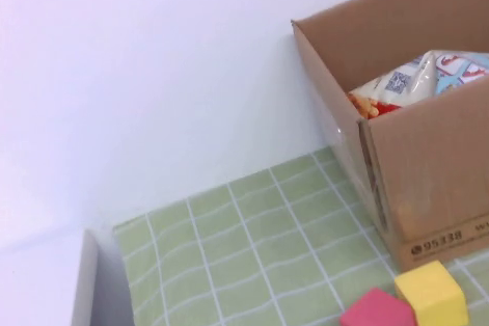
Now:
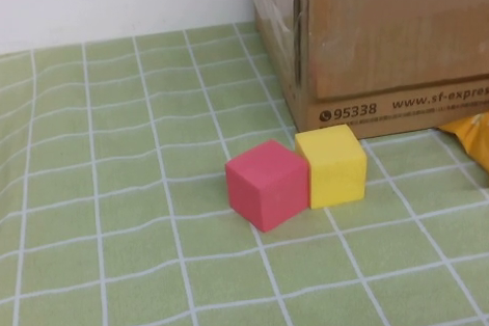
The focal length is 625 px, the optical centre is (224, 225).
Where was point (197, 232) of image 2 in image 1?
out of view
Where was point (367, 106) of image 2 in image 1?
[452, 234]
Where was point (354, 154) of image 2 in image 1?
[451, 291]
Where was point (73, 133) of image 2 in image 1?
[199, 293]
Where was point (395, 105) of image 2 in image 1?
[478, 227]
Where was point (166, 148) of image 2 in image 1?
[281, 297]
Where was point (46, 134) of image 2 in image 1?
[177, 298]
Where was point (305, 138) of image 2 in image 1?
[404, 282]
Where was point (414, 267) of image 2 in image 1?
out of view
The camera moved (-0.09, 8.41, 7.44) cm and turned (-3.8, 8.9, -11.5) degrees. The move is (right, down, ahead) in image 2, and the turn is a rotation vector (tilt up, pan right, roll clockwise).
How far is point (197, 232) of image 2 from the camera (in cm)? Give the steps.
Same point in image 1: out of view, so can't triangulate
Depth by eye ~ 40.0 cm
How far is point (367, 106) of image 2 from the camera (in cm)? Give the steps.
Same point in image 1: (452, 234)
Lens distortion: small
Without the rotation = (452, 234) rotated by (3.8, -8.9, 11.5) degrees = (346, 227)
Parallax in y = 227 - 106 = 121 px
Pixels from centre = 227 - 225 = 2 px
Depth = (focal length * move down - pixels from centre * move ahead) / parallax = (625 * 8.41 - 2 * 7.44) / 121 = (5256.25 - 14.88) / 121 = 5241.37 / 121 = 43.3 cm
